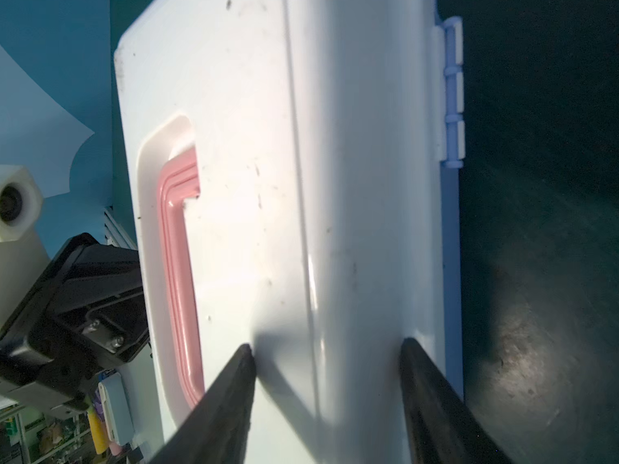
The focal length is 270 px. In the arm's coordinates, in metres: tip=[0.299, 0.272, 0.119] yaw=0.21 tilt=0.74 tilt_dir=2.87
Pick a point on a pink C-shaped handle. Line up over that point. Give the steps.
Pink C-shaped handle: at (178, 271)
Going straight down, the gripper lands at: (317, 362)
Offset right in the image ≈ -0.075 m
Offset up in the image ≈ 0.017 m
Image right, in the arm's axes = (cos(yaw), sin(yaw)) = (cos(0.21), sin(0.21)) = (0.978, 0.208)
Image up, in the arm's axes = (-sin(yaw), cos(yaw)) = (-0.208, 0.978)
Move = offset right · image right + offset up · image up = -0.075 · (0.978, 0.208) + 0.017 · (-0.208, 0.978) = (-0.077, 0.001) m
Target = tip + move = (0.299, 0.272) + (-0.077, 0.001) = (0.222, 0.273) m
Length of the move = √((-0.077)² + 0.001²) = 0.077 m
Lined up before the move (within 0.02 m)? 0.077 ≥ 0.02, so no
